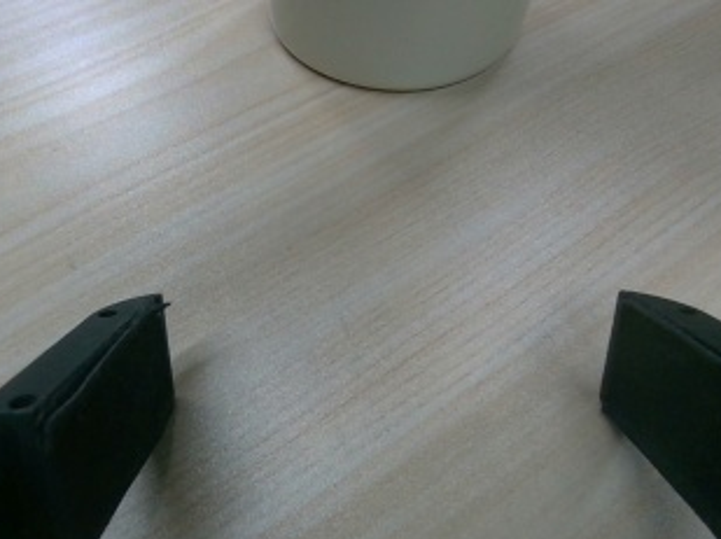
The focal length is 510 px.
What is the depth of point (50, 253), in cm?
11.6
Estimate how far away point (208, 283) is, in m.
0.113
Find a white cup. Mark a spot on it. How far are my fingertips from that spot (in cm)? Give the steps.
Where the fingertips would meet: pixel (388, 313), depth ≈ 11.4 cm
White cup: pixel (404, 45), depth ≈ 13.1 cm
Ahead = object depth − fingertip depth = 13.1 − 11.4 = 1.7 cm
Right of the fingertips ≈ 0.6 cm
Down from the fingertips ≈ -6.8 cm
Distance = √(ahead² + right² + down²) = √(1.7² + 0.6² + (-6.8)²) = 7.0 cm
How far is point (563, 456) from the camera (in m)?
0.096
